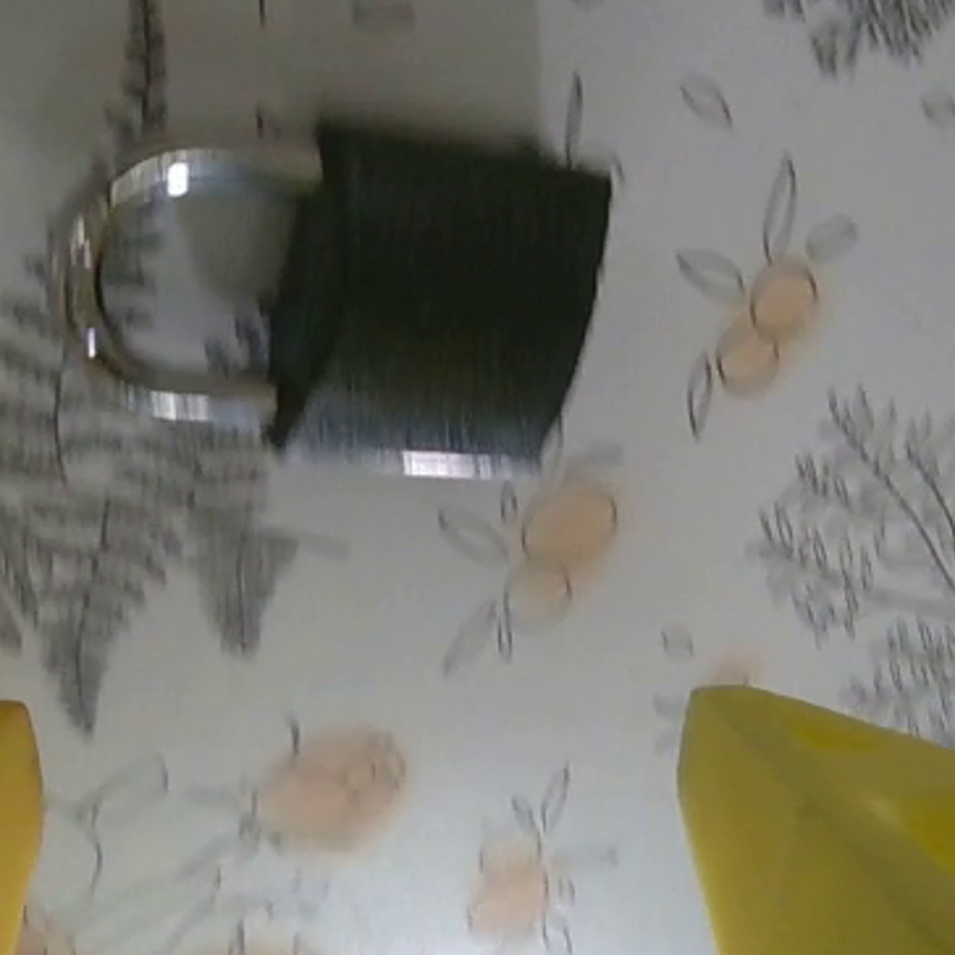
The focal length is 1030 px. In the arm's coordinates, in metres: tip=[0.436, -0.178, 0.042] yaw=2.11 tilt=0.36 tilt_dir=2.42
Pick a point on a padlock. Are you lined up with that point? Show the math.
Padlock: at (442, 276)
Going straight down, the gripper lands at: (286, 608)
Gap right in the picture ≈ 0.012 m
Gap up in the picture ≈ 0.041 m
Picture right, in the arm's axes = (cos(yaw), sin(yaw)) = (cos(2.11), sin(2.11)) = (-0.513, 0.858)
Picture up, in the arm's axes = (-sin(yaw), cos(yaw)) = (-0.858, -0.513)
Move = gap right × picture right + gap up × picture up = 0.012 × (-0.513, 0.858) + 0.041 × (-0.858, -0.513) = (-0.041, -0.011) m
Target = tip + move = (0.436, -0.178) + (-0.041, -0.011) = (0.395, -0.189) m
Length of the move = √((-0.041)² + (-0.011)²) = 0.042 m
Lined up (within 0.02 m)? 0.042 ≥ 0.02, so no
